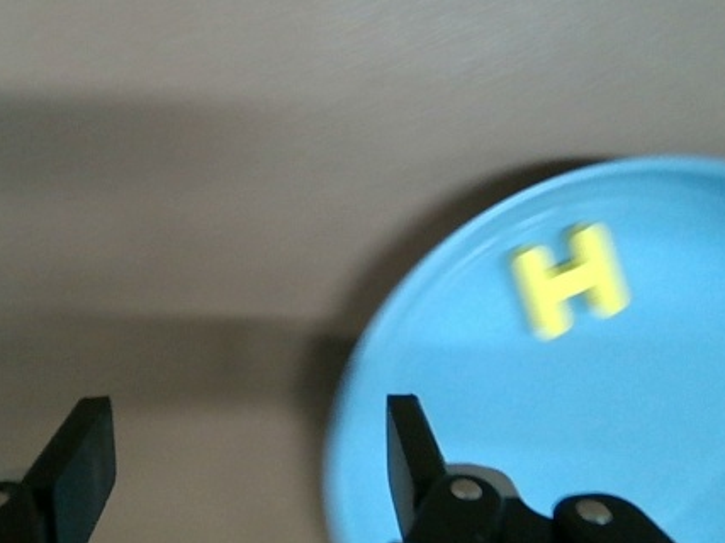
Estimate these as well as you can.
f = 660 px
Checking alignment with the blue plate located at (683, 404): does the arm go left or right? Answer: right
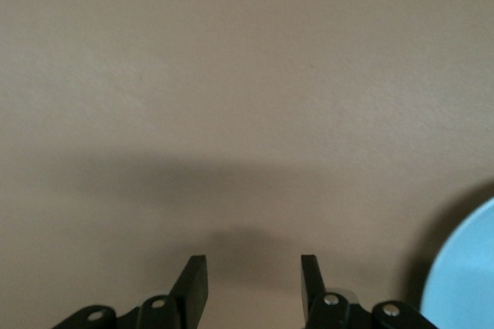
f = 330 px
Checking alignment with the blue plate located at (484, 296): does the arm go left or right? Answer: right
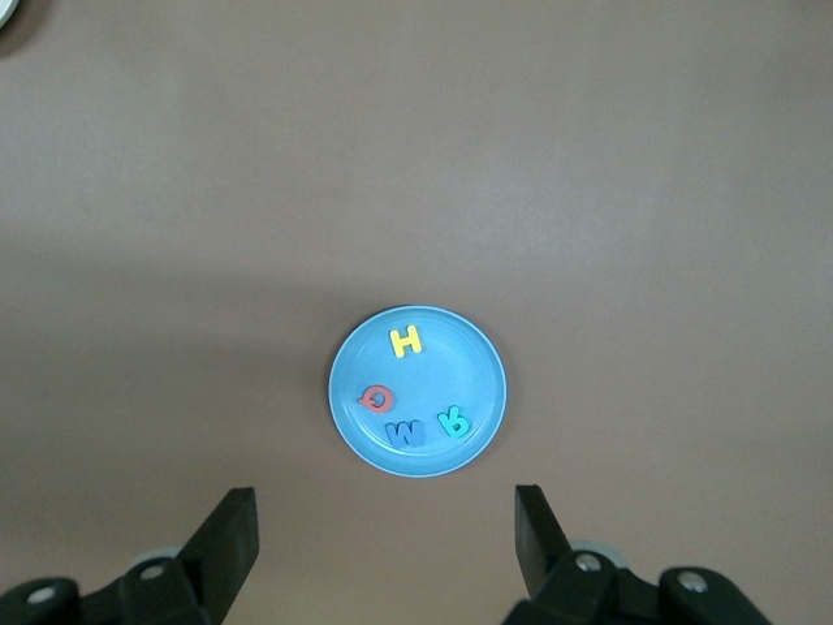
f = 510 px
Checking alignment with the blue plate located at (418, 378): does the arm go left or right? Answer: right
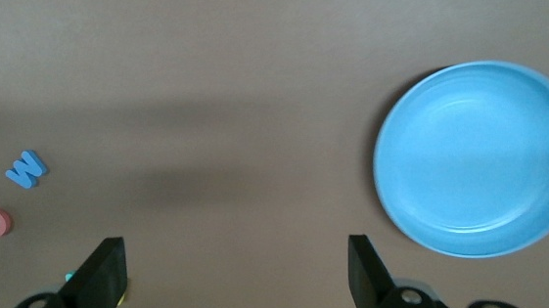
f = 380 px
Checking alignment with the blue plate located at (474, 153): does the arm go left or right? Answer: right
